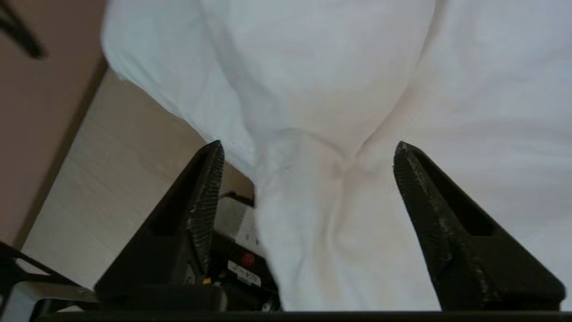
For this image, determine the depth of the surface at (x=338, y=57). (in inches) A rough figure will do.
The camera is 9 in from the surface at (x=338, y=57).
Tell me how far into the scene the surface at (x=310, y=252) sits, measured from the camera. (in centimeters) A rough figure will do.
Roughly 22 cm.
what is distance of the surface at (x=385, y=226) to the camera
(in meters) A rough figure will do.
Approximately 0.23 m.
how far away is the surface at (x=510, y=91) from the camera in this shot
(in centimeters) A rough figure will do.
The depth is 22 cm.
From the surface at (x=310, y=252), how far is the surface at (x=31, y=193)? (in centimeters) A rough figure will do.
Straight line: 172 cm.
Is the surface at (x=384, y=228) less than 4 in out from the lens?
No
